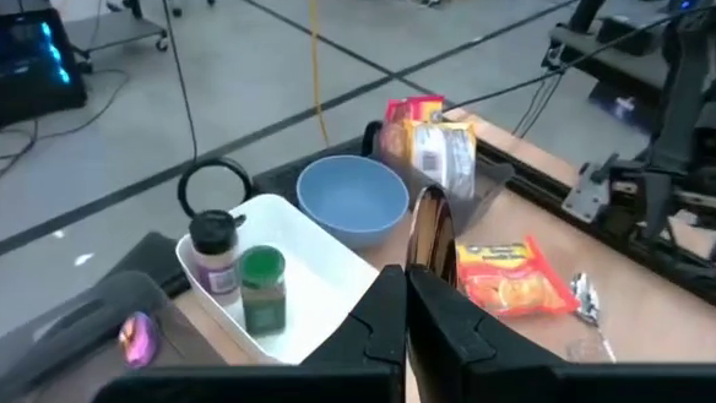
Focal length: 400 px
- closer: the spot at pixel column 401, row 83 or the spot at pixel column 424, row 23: the spot at pixel column 401, row 83
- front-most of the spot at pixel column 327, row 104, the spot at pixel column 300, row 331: the spot at pixel column 300, row 331
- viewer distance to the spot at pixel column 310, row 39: 3.27 metres
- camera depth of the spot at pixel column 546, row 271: 0.54 metres
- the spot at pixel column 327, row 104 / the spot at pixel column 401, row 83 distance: 0.65 metres
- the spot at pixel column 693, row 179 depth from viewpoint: 0.37 metres
